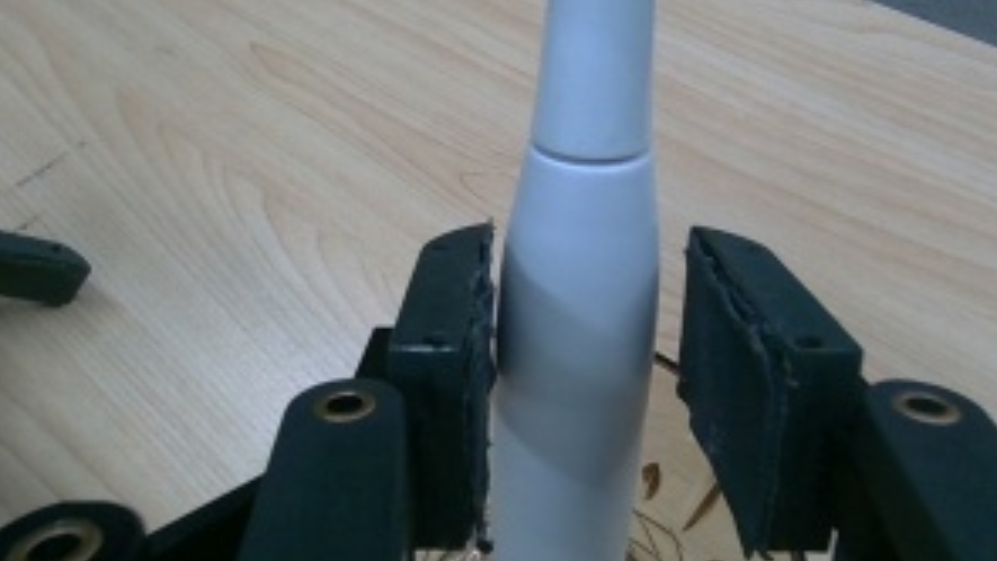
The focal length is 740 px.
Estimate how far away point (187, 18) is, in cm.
33.5
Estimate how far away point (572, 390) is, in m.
0.090
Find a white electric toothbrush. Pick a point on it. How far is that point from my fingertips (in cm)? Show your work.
Where the fingertips would meet: at (584, 282), depth ≈ 11.2 cm
White electric toothbrush: at (579, 261), depth ≈ 8.4 cm
Forward = object depth - fingertip depth = 8.4 - 11.2 = -2.8 cm
Right of the fingertips ≈ -0.3 cm
Down from the fingertips ≈ -0.4 cm
Straight-line distance = √(forward² + right² + down²) = √((-2.8)² + (-0.3)² + (-0.4)²) = 2.8 cm
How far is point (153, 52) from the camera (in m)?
0.321
